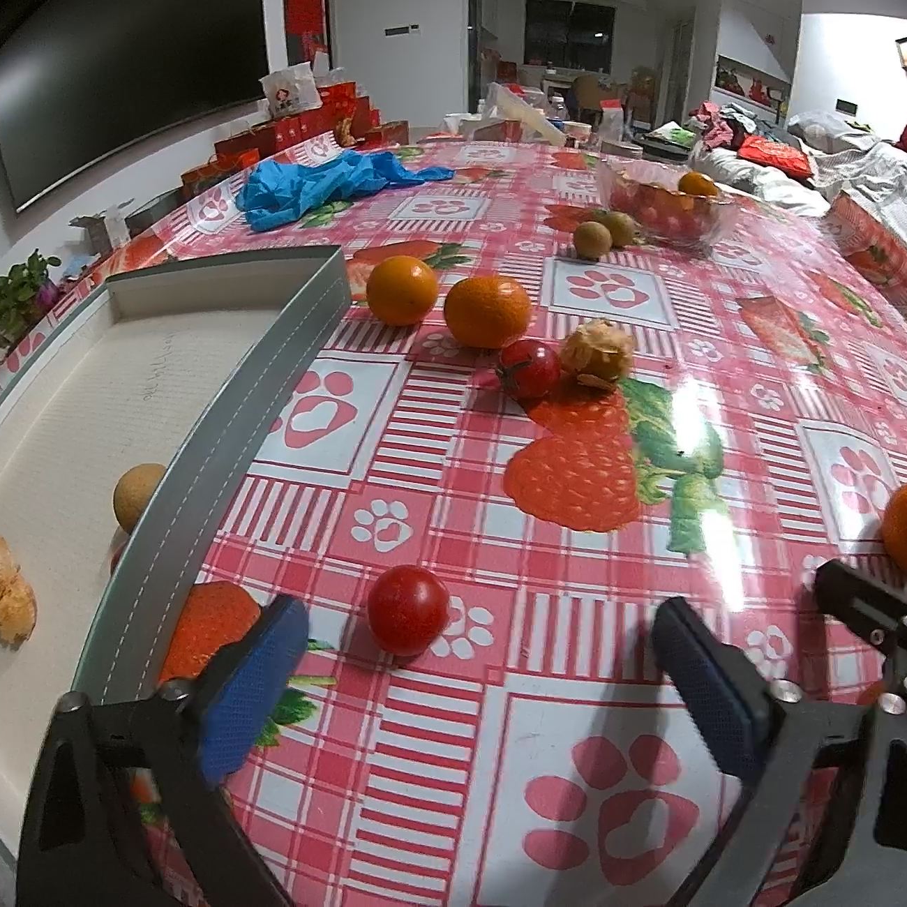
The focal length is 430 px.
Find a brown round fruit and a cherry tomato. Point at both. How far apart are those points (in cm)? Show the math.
Brown round fruit: pixel (132, 492), depth ≈ 10.6 cm
Cherry tomato: pixel (407, 599), depth ≈ 9.9 cm
Difference across the image ≈ 9.8 cm
Depth difference = 10.6 - 9.9 = 0.7 cm
Total distance = √(difference across the image² + depth difference²) = √(9.8² + 0.7²) = 9.8 cm
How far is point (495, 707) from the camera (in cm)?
10.0
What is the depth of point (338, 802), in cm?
8.2
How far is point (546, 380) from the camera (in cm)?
15.5
